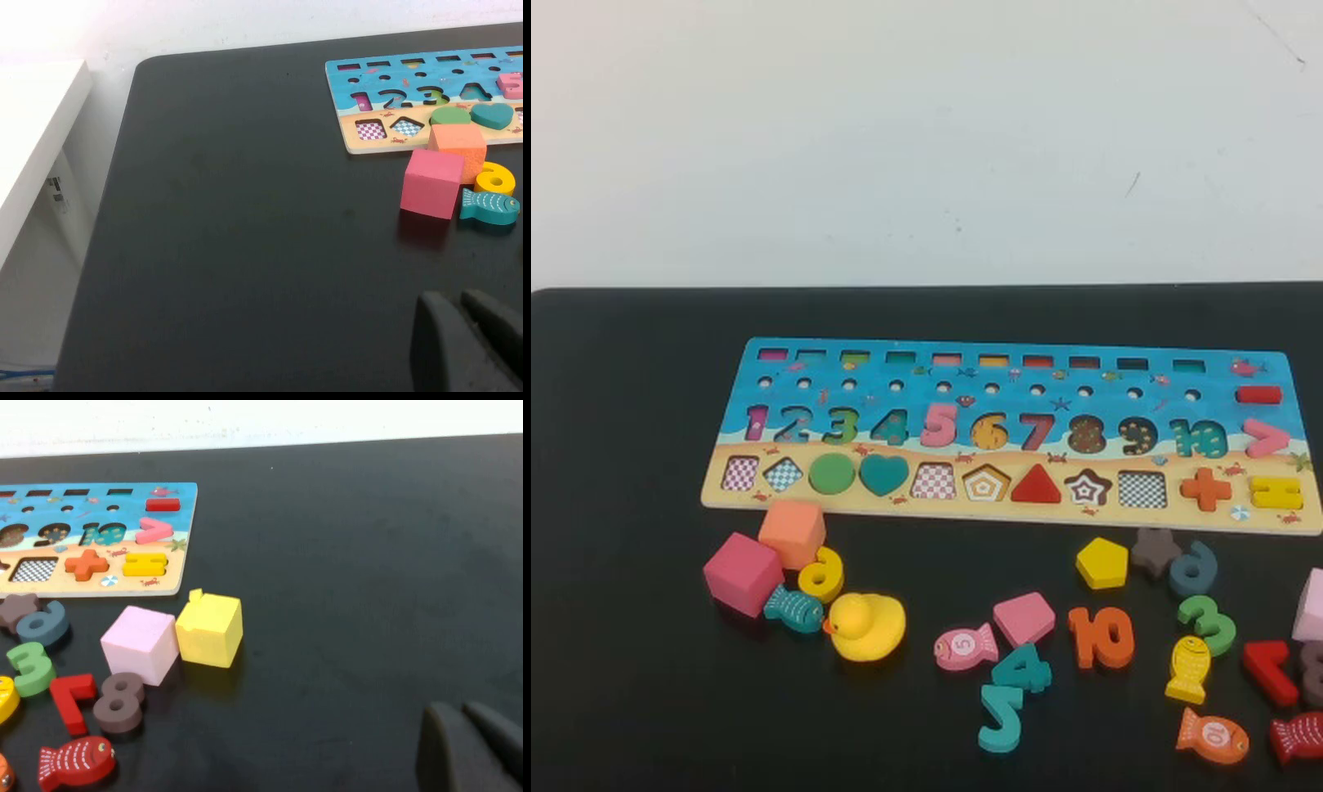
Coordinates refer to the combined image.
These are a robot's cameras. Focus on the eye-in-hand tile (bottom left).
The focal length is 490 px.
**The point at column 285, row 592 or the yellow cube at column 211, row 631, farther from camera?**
The point at column 285, row 592, by depth.

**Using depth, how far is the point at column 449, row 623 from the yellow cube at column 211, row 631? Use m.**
approx 0.190 metres

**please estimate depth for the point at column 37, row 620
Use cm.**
The depth is 37.9 centimetres.

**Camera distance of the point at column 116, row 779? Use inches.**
I'd estimate 11.4 inches.

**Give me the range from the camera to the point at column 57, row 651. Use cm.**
Close to 37.0 centimetres.

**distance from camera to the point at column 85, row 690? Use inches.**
That's 13.0 inches.

